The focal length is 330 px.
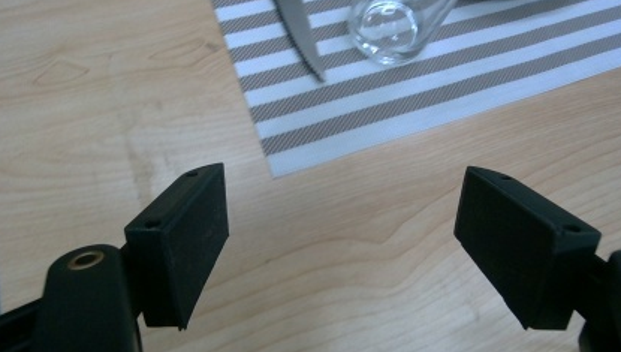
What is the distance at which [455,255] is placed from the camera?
0.189 metres

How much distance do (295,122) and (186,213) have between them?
138 mm

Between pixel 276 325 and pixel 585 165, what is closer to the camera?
pixel 276 325

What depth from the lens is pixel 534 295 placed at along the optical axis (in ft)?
0.234

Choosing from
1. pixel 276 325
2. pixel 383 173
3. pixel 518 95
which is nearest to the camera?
pixel 276 325

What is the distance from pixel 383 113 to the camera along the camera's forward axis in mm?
210

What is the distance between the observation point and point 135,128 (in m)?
0.197

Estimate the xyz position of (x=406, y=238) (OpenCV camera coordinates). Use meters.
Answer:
(0.056, 0.037, 0.190)

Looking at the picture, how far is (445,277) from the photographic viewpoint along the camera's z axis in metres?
0.186

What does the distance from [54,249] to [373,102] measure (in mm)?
203

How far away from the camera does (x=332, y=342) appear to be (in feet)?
0.567

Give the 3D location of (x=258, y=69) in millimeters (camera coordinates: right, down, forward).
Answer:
(-34, -70, 213)

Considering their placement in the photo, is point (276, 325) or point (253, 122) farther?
point (253, 122)

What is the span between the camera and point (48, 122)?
19.4 centimetres

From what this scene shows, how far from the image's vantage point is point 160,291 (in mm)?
70

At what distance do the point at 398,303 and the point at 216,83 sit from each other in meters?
0.173

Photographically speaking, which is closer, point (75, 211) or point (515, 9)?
point (75, 211)

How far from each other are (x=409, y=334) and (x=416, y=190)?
0.081m

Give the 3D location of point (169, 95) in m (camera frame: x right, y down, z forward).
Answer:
(-0.088, -0.051, 0.204)

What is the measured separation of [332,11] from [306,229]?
0.154m

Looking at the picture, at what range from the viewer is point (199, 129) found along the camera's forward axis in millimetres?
199

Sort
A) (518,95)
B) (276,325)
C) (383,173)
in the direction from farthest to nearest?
(518,95), (383,173), (276,325)
